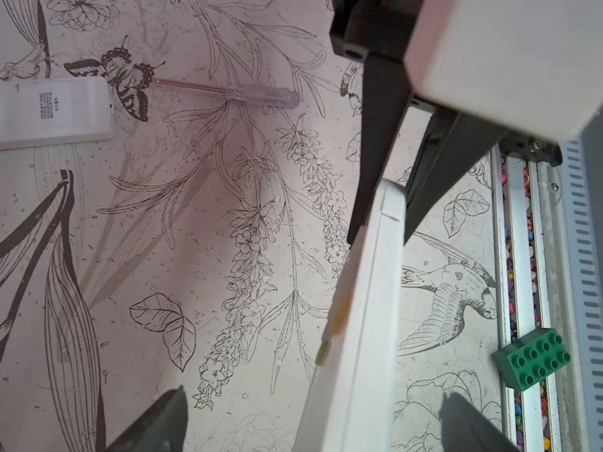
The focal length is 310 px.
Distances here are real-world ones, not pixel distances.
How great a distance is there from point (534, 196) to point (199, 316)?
38.4 centimetres

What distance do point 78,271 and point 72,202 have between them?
5.8cm

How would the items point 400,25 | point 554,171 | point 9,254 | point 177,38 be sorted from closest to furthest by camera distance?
point 400,25 < point 9,254 < point 177,38 < point 554,171

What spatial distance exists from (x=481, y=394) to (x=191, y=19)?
467 mm

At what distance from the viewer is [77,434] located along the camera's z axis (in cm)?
23.3

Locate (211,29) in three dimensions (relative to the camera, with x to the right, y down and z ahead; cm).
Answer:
(-9.6, -19.8, 34.3)

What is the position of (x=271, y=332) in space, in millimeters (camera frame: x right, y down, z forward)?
(-27, 89, 271)

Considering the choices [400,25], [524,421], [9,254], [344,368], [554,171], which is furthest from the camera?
[554,171]

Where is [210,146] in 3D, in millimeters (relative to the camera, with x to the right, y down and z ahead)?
(-89, -72, 308)

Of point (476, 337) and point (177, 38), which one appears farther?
point (177, 38)

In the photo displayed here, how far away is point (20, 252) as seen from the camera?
0.851ft

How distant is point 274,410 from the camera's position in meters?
0.256

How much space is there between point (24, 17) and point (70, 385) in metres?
0.327

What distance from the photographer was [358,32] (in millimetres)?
117

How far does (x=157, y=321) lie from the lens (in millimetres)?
261

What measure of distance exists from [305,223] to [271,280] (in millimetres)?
62

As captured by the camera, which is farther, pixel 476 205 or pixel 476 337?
pixel 476 205

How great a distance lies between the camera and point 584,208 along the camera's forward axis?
0.354 metres

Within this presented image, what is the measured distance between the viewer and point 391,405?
0.068m

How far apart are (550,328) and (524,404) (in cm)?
7.5

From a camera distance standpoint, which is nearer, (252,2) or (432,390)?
(432,390)

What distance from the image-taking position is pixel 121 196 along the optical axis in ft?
0.928

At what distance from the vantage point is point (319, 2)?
377 mm
